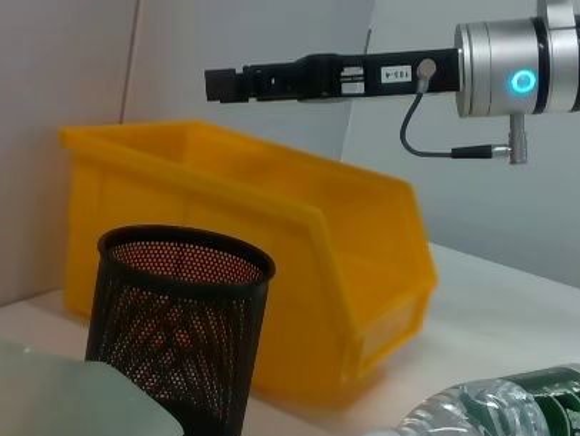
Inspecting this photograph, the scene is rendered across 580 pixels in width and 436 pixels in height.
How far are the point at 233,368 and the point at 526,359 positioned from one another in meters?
0.322

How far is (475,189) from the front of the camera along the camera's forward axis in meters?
0.951

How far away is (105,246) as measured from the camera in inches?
15.69

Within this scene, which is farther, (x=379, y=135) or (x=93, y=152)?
(x=379, y=135)

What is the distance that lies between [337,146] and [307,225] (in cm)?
51.4

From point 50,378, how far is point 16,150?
0.639 feet

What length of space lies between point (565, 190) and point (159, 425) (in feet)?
2.236

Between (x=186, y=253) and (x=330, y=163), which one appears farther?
(x=330, y=163)

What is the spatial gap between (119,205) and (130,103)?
0.116 meters

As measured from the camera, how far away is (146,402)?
360 mm

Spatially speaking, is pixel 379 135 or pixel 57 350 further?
pixel 379 135

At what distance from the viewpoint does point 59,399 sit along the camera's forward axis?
1.245 ft

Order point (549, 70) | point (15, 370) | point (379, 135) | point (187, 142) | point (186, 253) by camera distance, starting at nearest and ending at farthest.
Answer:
1. point (15, 370)
2. point (186, 253)
3. point (549, 70)
4. point (187, 142)
5. point (379, 135)

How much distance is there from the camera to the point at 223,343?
1.264ft

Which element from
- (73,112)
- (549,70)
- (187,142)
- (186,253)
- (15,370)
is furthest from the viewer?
(187,142)

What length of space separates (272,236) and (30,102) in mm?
175

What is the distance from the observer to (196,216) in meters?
0.504

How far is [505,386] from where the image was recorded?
1.435 ft

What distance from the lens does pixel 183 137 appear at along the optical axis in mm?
641

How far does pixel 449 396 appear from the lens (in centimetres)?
42.4

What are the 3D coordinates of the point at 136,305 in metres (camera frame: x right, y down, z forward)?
(-0.066, 0.037, 0.375)

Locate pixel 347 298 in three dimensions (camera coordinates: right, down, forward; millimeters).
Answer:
(31, 43, 467)

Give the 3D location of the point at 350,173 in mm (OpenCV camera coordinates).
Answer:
(41, -30, 589)
